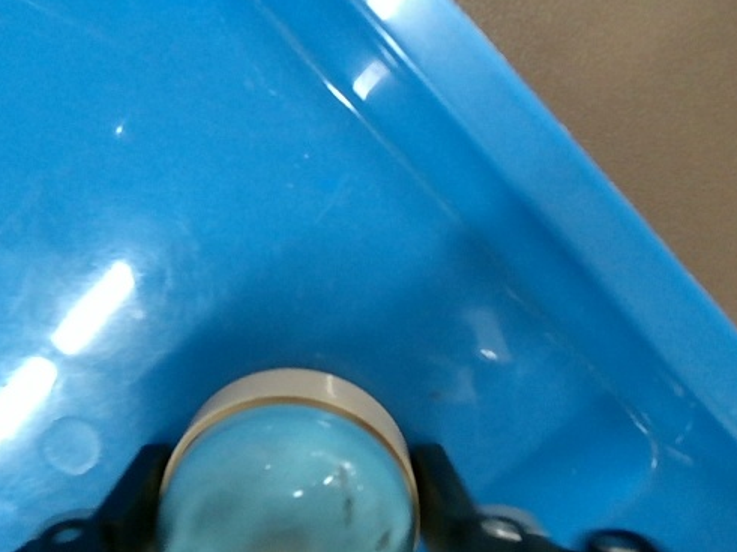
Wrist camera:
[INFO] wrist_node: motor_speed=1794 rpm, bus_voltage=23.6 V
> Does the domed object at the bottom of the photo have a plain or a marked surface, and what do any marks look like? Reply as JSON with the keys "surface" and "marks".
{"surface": "marked", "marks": "dark smudges and streaks"}
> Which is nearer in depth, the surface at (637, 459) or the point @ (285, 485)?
Looks like the point @ (285, 485).
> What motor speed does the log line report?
1794 rpm
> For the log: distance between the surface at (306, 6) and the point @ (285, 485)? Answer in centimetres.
My estimate is 9.9 centimeters.
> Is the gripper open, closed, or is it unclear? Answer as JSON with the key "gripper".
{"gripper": "unclear"}
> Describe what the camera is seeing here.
The camera looks down on a shiny blue surface with a raised edge, which reflects bright lights. At the bottom, a rounded pale blue-green object with a beige rim sits between dark parts. A plain brown surface shows in the top right corner.
